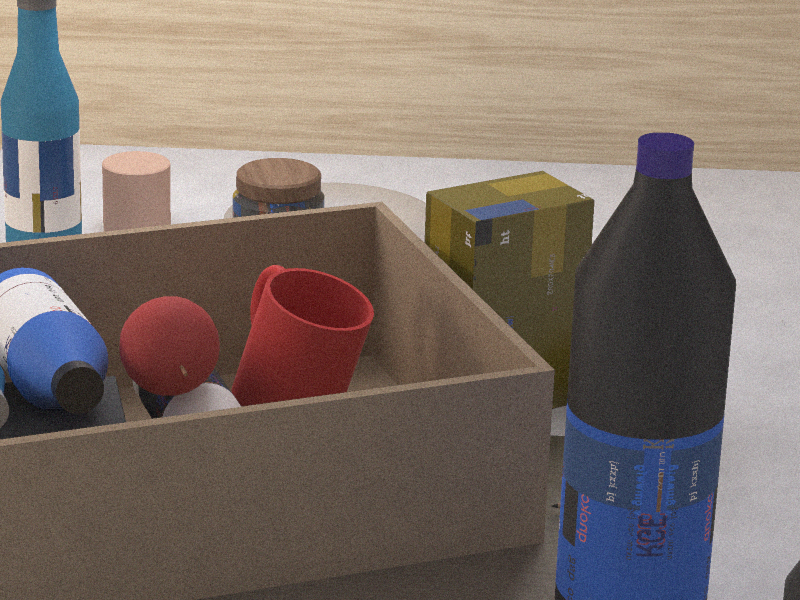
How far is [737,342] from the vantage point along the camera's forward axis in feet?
5.930

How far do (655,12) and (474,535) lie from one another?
0.754 metres

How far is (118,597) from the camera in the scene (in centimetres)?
141.5

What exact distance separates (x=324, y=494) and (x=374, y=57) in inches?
30.15

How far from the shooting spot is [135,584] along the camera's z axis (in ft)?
4.643

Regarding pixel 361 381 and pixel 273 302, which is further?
pixel 361 381

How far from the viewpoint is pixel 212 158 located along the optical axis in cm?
214.5

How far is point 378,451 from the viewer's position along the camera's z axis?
144.1 cm

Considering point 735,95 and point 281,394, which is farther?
point 735,95

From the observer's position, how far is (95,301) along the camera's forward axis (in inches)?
65.37

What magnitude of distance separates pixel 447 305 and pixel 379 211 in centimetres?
13.2

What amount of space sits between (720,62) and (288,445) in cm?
84.0

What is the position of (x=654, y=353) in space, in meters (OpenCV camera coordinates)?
(0.136, 0.029, 1.282)

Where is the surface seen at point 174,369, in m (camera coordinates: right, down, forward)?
(-0.139, 0.043, 1.475)

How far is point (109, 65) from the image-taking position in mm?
2139

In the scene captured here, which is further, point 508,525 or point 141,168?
point 141,168

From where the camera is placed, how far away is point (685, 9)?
82.79 inches

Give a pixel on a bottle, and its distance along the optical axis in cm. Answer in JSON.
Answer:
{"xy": [49, 344], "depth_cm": 147.6}
